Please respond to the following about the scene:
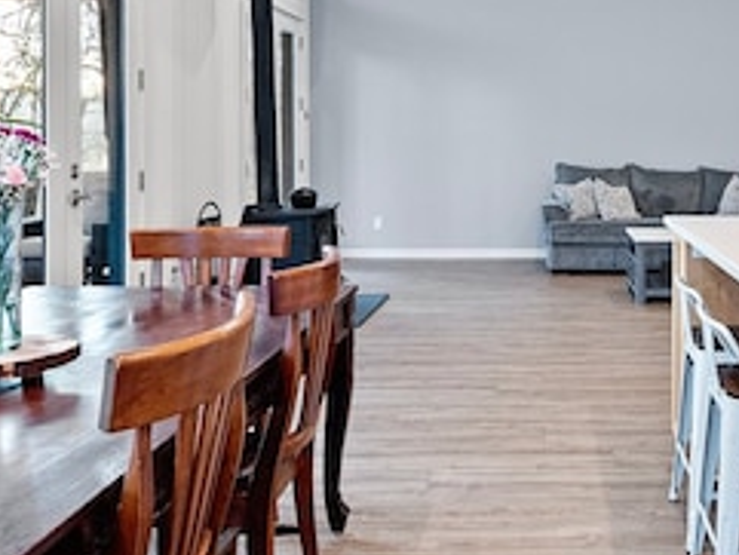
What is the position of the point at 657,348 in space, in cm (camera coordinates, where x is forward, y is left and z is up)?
(538, -159, -39)

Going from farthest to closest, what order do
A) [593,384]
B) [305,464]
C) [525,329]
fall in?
1. [525,329]
2. [593,384]
3. [305,464]

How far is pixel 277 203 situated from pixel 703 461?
426 centimetres

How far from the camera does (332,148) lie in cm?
933

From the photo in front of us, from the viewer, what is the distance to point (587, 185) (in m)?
8.40

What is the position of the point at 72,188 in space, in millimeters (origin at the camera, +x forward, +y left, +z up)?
(4878, 1321, 432)

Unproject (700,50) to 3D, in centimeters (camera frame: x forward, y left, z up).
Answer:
(868, -306, 209)

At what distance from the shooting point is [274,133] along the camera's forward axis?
638 cm

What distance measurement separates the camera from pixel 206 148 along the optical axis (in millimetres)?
6794

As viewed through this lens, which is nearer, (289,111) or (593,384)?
(593,384)

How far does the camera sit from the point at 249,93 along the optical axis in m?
7.76

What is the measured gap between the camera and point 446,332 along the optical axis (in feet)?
19.7

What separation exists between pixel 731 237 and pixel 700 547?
2.99 feet

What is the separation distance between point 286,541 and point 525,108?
652 centimetres

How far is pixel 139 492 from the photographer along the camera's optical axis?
1349 millimetres

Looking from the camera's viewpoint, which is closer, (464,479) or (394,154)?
(464,479)

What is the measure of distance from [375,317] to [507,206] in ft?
9.82

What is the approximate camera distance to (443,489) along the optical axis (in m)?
3.47

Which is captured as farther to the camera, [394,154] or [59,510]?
[394,154]

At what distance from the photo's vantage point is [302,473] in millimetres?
2590

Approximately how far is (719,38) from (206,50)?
471 cm

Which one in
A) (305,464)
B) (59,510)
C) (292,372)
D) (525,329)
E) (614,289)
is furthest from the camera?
(614,289)

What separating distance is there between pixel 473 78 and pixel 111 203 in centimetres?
452
